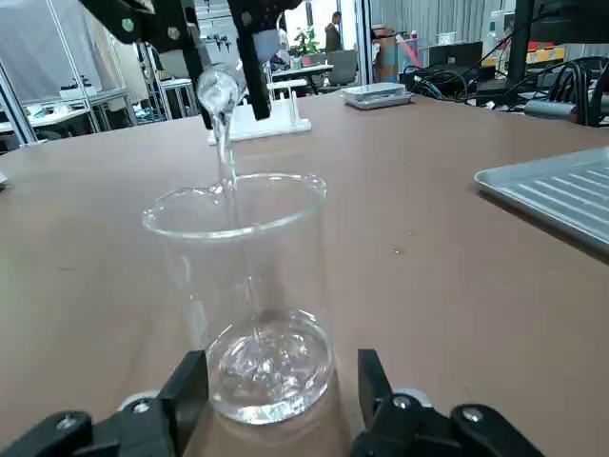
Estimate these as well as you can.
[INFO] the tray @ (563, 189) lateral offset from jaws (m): 0.25 to the right
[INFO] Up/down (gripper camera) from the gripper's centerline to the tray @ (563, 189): up
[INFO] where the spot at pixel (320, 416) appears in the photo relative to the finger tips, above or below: below
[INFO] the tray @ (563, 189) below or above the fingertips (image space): above
